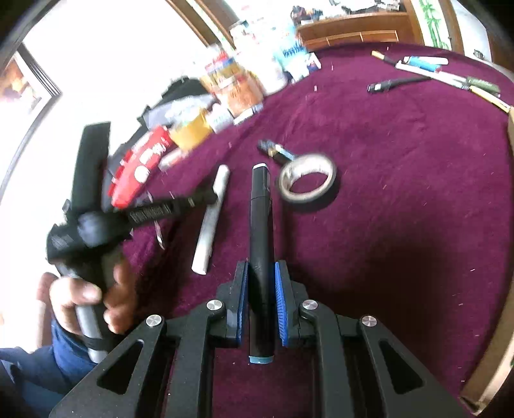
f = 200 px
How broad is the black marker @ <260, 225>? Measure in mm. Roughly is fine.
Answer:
16
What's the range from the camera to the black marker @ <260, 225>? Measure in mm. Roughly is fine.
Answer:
130
